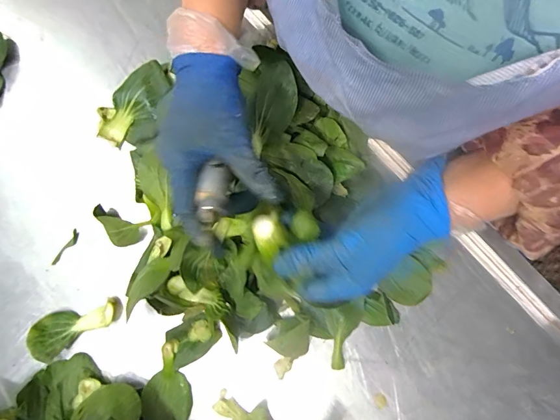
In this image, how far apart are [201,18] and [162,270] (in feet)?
0.717

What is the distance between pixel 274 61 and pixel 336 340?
27.5 cm

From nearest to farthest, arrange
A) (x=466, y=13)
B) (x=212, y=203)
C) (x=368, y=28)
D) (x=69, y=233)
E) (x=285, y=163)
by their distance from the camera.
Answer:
(x=466, y=13), (x=368, y=28), (x=212, y=203), (x=285, y=163), (x=69, y=233)

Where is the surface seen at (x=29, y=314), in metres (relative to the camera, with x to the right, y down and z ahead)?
(-0.264, 0.110, 0.408)

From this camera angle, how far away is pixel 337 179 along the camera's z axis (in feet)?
1.231

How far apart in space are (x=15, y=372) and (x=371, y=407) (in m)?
0.363

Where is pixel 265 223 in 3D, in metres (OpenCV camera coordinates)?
(-0.010, 0.009, 0.273)

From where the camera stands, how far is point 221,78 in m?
0.281

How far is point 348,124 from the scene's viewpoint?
1.331ft

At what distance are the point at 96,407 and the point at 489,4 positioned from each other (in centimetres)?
42.5

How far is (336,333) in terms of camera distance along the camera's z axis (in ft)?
1.244

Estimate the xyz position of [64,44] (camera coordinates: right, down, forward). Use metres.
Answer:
(-0.256, -0.196, 0.460)

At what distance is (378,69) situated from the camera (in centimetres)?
18.8

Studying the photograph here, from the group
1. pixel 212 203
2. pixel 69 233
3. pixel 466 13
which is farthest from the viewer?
pixel 69 233

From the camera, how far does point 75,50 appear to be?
458mm

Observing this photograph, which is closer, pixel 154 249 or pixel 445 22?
pixel 445 22

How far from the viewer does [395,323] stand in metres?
0.390

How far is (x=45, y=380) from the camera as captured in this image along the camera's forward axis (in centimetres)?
38.3

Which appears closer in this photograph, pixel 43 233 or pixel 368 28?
pixel 368 28

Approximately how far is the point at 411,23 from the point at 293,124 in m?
0.179

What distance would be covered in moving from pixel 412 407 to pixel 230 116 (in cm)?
32.5

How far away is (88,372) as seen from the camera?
1.272 ft

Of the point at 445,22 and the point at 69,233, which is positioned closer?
the point at 445,22
